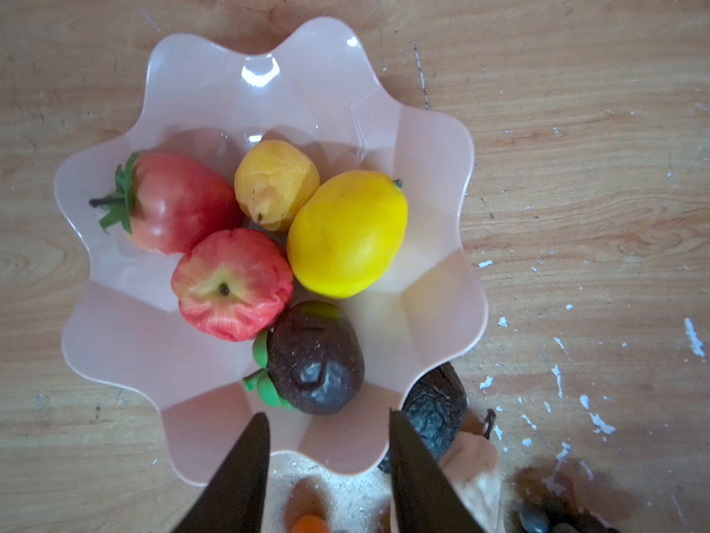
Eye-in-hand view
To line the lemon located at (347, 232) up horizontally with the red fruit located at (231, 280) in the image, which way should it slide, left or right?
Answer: Left
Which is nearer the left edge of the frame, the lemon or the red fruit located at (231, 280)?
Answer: The red fruit
